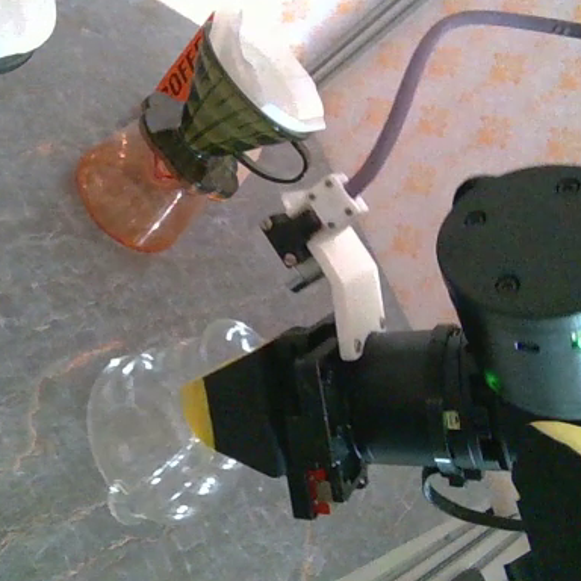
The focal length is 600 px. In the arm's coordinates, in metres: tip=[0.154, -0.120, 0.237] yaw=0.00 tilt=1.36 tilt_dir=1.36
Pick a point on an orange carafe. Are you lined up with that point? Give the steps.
Orange carafe: at (132, 197)
Spot straight below the gripper: left of the picture
Error right in the picture ≈ 0.085 m
Error up in the picture ≈ 0.299 m
Picture right, in the arm's axes = (cos(yaw), sin(yaw)) = (cos(0.00), sin(0.00)) = (1.000, 0.000)
Picture up, in the arm's axes = (-sin(yaw), cos(yaw)) = (0.000, 1.000)
Move = error right × picture right + error up × picture up = 0.085 × (1.000, 0.000) + 0.299 × (0.000, 1.000) = (0.085, 0.299) m
Target = tip + move = (0.154, -0.120) + (0.085, 0.299) = (0.239, 0.179) m
Length of the move = √(0.085² + 0.299²) = 0.311 m
Lined up (within 0.02 m)? 0.311 ≥ 0.02, so no
